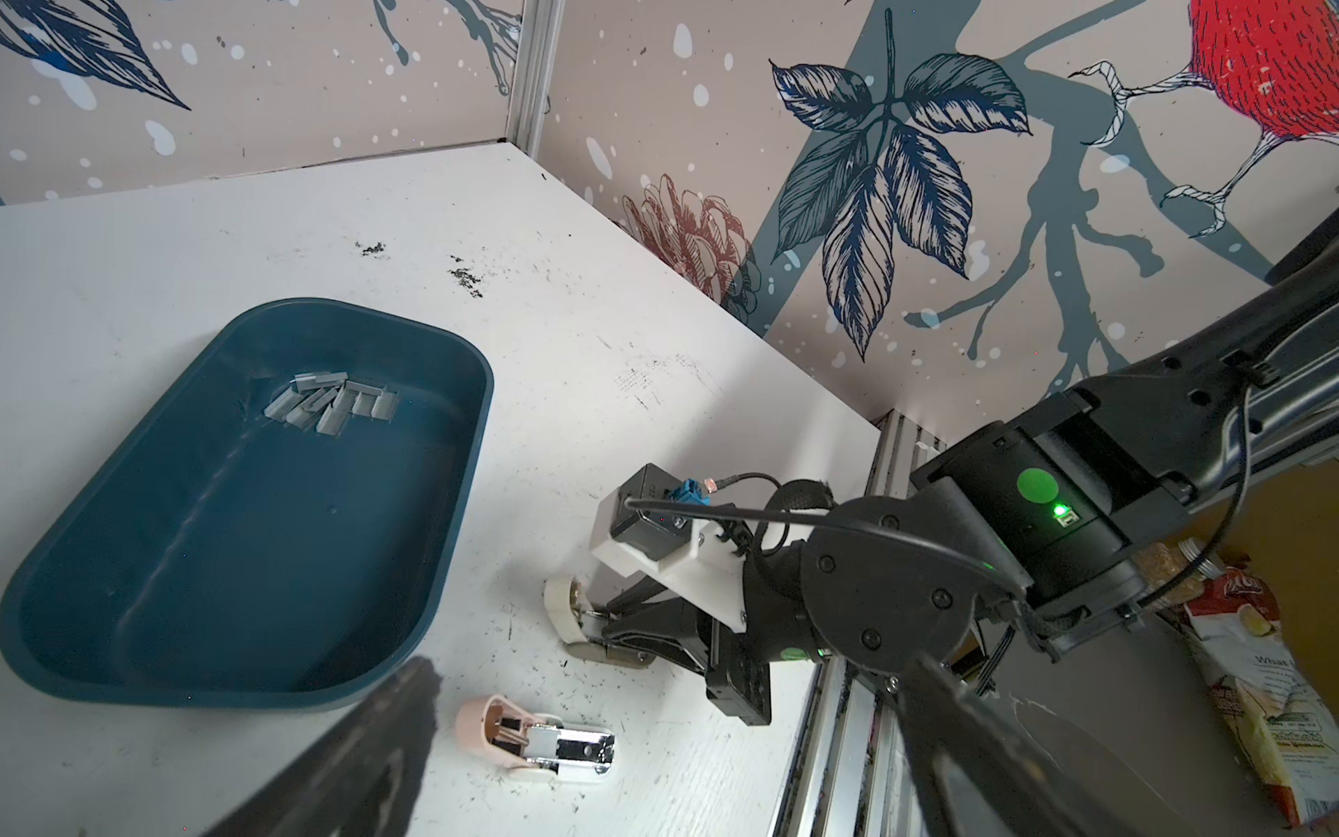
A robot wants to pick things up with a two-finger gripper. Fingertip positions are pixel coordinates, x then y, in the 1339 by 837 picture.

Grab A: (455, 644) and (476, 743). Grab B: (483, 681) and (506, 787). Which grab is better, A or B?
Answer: B

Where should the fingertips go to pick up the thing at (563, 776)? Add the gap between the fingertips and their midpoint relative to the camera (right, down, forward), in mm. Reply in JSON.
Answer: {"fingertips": [[499, 805], [522, 675]], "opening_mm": 55, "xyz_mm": [-83, 164, 252]}

